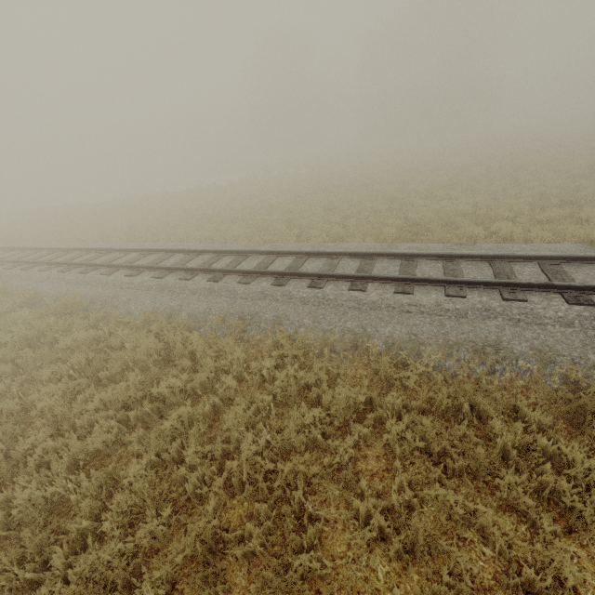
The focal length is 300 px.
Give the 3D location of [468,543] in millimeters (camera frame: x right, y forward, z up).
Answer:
(1933, 3371, -2786)

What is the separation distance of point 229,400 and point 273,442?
1527mm

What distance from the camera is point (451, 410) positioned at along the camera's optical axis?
15.6 ft

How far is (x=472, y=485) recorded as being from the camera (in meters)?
3.74

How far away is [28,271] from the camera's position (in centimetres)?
1216

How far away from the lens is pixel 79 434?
5.14 m

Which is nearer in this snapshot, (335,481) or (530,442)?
(335,481)

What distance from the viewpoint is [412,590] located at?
309 cm

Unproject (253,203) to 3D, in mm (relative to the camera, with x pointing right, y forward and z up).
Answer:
(-3001, 20219, 6413)

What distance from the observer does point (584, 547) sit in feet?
10.6

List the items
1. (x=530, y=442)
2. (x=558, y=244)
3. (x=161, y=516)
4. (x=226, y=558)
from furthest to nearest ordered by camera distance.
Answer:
(x=558, y=244) → (x=530, y=442) → (x=161, y=516) → (x=226, y=558)

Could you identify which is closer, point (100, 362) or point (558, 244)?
point (100, 362)

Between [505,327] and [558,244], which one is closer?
[505,327]

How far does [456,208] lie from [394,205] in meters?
3.23

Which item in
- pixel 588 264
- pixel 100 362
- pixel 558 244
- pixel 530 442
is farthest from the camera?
pixel 558 244

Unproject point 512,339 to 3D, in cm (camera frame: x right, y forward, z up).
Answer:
(388, 536, -76)

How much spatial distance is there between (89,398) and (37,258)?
11701mm

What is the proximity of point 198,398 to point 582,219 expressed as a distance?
1357 cm

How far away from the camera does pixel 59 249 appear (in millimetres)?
14195

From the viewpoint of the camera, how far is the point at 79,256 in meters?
13.0

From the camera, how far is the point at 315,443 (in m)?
4.63

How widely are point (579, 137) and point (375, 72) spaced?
30058 millimetres

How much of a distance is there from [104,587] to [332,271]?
23.5ft
